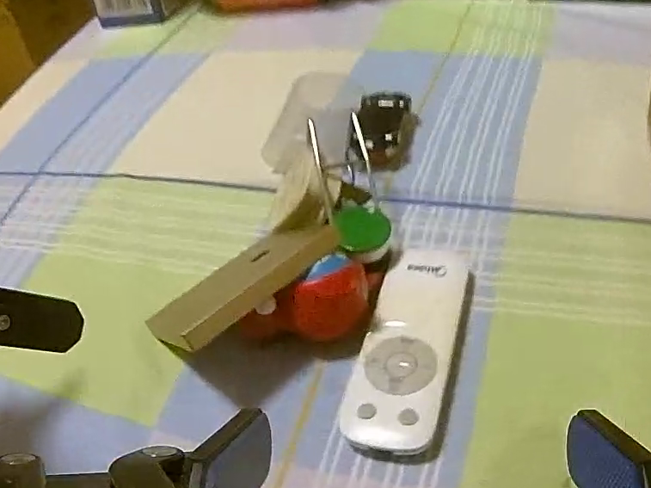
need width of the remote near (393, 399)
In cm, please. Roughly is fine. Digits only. 4
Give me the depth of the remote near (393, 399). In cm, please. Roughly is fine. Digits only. 27
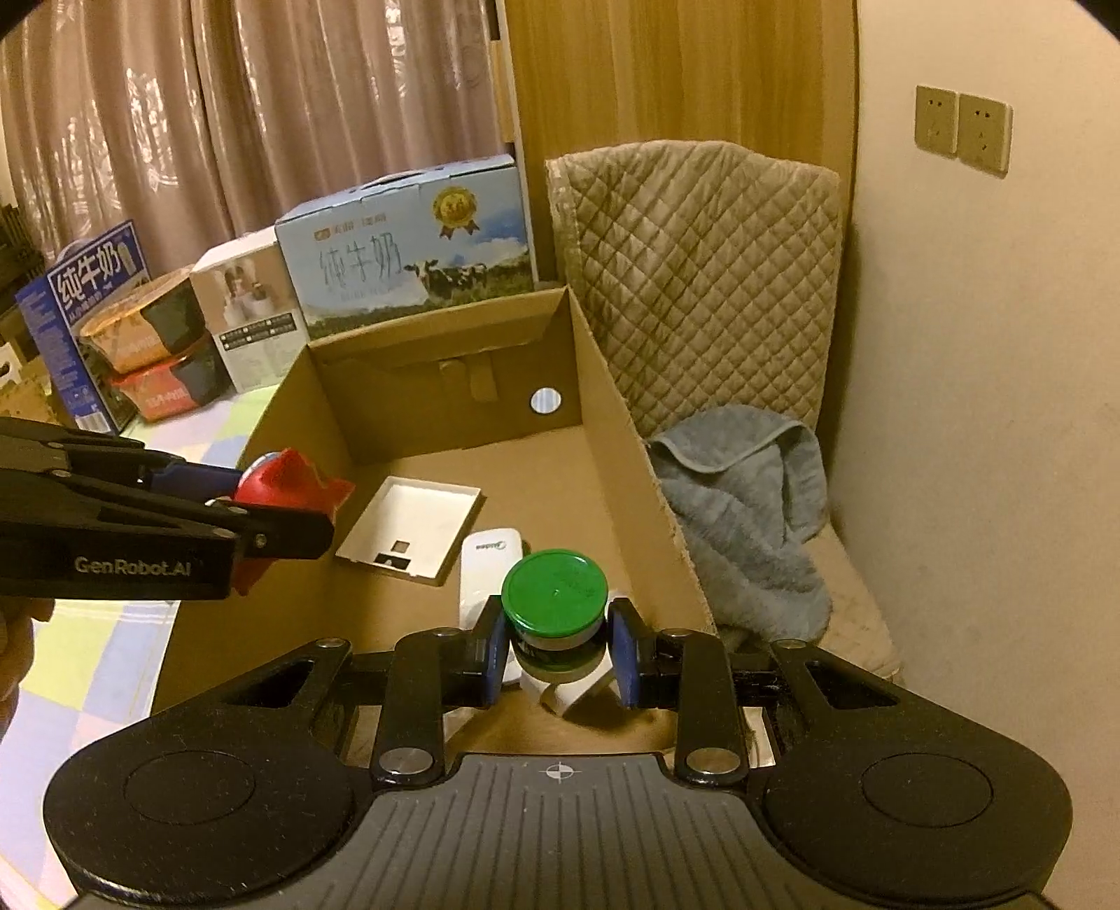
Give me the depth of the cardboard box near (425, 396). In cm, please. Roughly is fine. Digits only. 41
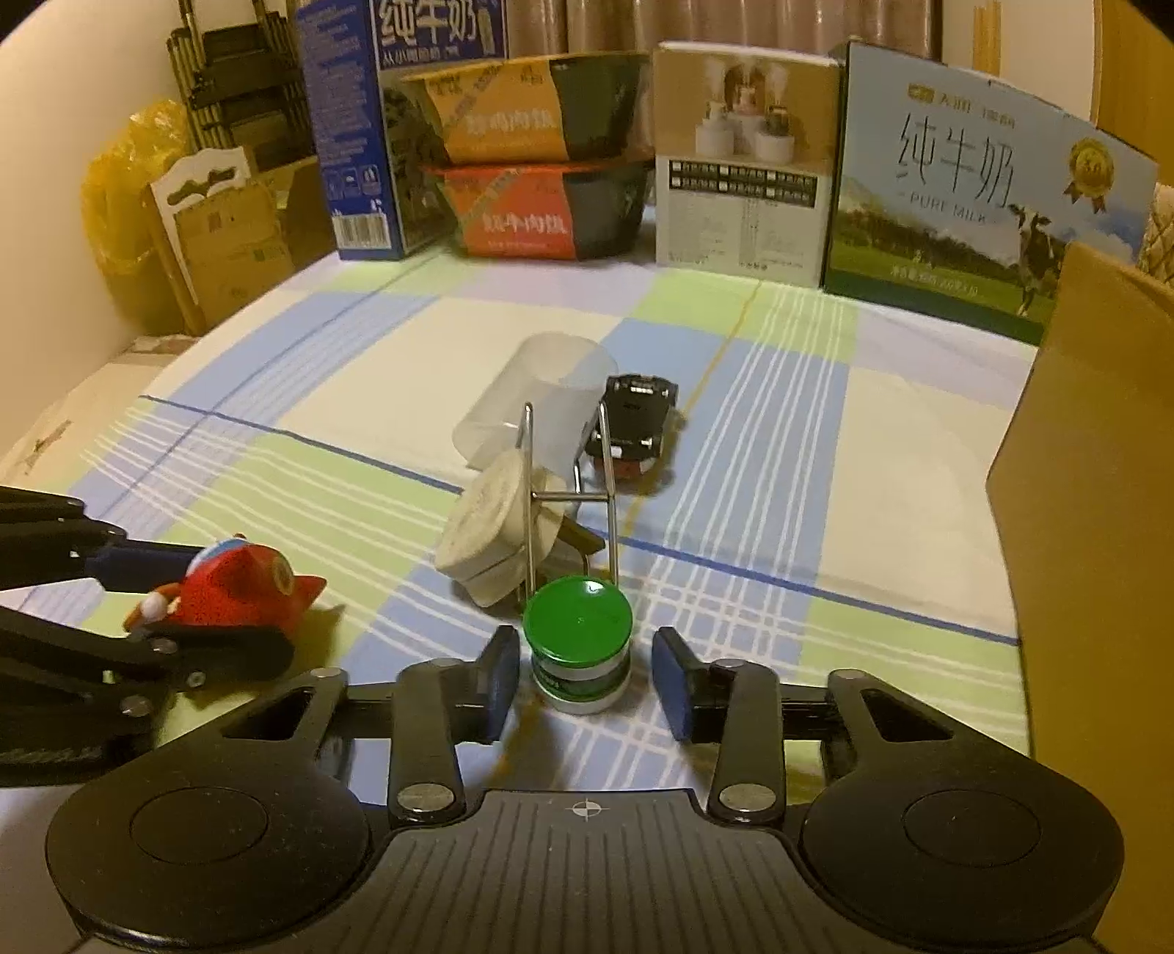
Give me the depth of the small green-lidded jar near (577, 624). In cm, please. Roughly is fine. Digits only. 15
